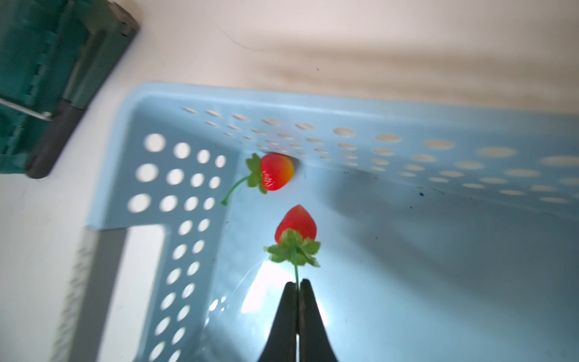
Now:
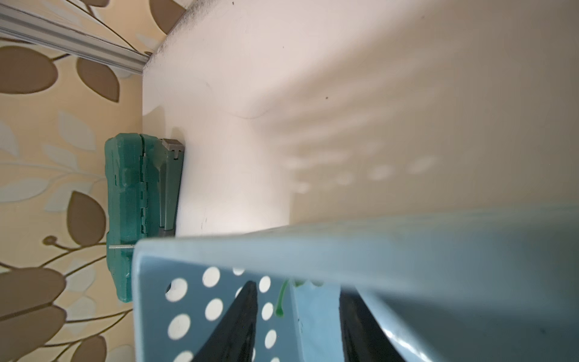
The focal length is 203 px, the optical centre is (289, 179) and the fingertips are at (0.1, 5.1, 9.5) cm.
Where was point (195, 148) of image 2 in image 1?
[152, 38]
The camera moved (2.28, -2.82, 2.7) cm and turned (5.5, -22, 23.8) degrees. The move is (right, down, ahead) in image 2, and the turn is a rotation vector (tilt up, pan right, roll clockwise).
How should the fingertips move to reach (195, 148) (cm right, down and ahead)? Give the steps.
In image 1: (152, 38)
Lens distortion: small, but non-square pixels can throw off triangulation
Depth ≈ 23.6 cm
Right of the camera ≈ -11.0 cm
Down from the camera ≈ -3.3 cm
From the fingertips = (right, down, depth) - fingertips = (-11.0, -3.3, 23.6) - (0.1, 5.1, 9.5) = (-11.1, -8.4, 14.1) cm
Between the fingers? no
